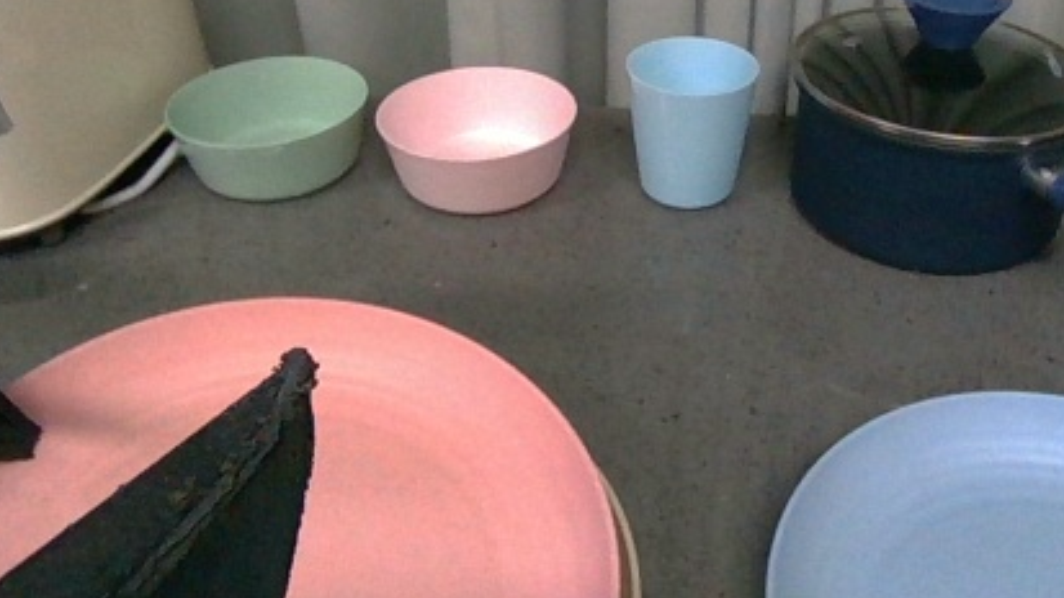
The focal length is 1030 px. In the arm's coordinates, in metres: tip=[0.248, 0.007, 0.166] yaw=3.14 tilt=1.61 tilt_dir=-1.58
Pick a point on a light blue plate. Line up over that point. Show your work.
Light blue plate: pixel (1031, 596)
Spot straight below the gripper: below the picture
Offset right in the picture ≈ 0.131 m
Offset up in the picture ≈ 0.179 m
Picture right, in the arm's axes = (cos(yaw), sin(yaw)) = (cos(3.14), sin(3.14)) = (-1.000, 0.002)
Picture up, in the arm's axes = (-sin(yaw), cos(yaw)) = (-0.002, -1.000)
Move = offset right × picture right + offset up × picture up = 0.131 × (-1.000, 0.002) + 0.179 × (-0.002, -1.000) = (-0.131, -0.179) m
Goal = tip + move = (0.248, 0.007) + (-0.131, -0.179) = (0.117, -0.172) m
Distance to move = √((-0.131)² + (-0.179)²) = 0.222 m
Lined up before the move (within 0.02 m)? 0.222 ≥ 0.02, so no
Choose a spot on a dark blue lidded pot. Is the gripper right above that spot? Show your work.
Dark blue lidded pot: pixel (954, 143)
Spot straight below the gripper: below the picture
Offset right in the picture ≈ 0.141 m
Offset up in the picture ≈ 0.370 m
Picture right, in the arm's axes = (cos(yaw), sin(yaw)) = (cos(3.14), sin(3.14)) = (-1.000, 0.002)
Picture up, in the arm's axes = (-sin(yaw), cos(yaw)) = (-0.002, -1.000)
Move = offset right × picture right + offset up × picture up = 0.141 × (-1.000, 0.002) + 0.370 × (-0.002, -1.000) = (-0.142, -0.370) m
Goal = tip + move = (0.248, 0.007) + (-0.142, -0.370) = (0.106, -0.363) m
Distance to move = √((-0.142)² + (-0.370)²) = 0.396 m
Lined up (within 0.02 m)? 0.396 ≥ 0.02, so no
